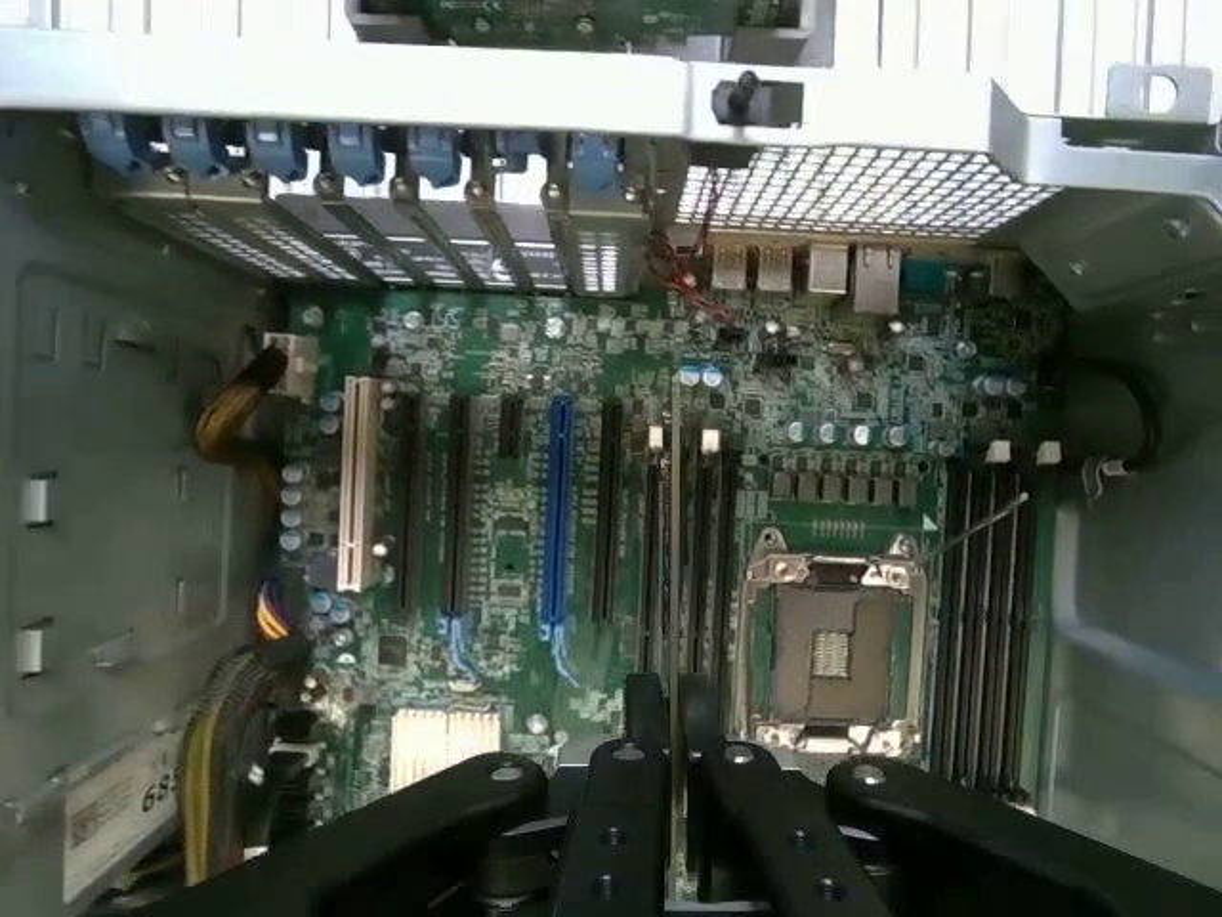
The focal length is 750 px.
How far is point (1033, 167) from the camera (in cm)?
17.6
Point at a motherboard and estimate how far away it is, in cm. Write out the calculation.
Pixel: (541, 495)
Endpoints: (280, 556), (945, 519)
Size in the image = √((945 − 280)² + (556 − 519)²) = 666 px
Real size ≈ 27.7 cm
Distance = focal length × real size ÷ size in the image = 750 × 27.7 ÷ 666 = 31.2 cm
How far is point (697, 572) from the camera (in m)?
0.308
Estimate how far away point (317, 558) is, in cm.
30.7
